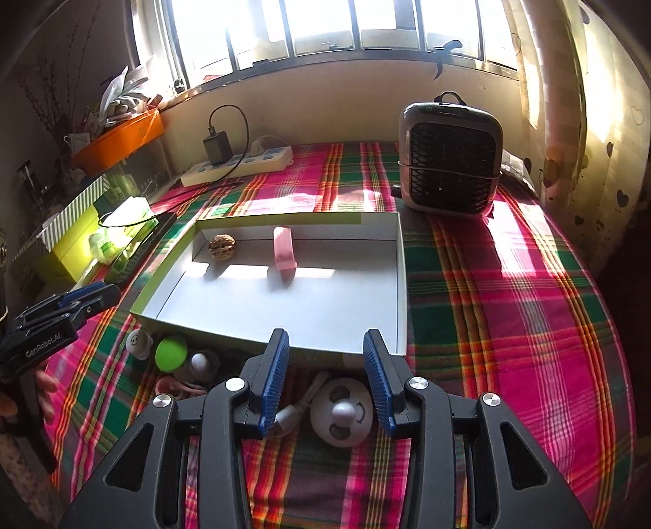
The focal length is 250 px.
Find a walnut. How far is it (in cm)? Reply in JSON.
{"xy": [222, 247], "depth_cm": 25.8}
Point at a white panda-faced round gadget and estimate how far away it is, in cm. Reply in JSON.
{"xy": [342, 406], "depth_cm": 12.9}
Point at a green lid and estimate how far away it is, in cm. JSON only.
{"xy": [173, 349], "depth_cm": 16.2}
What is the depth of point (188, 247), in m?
0.270
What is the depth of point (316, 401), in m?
0.144
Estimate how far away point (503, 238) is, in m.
0.237
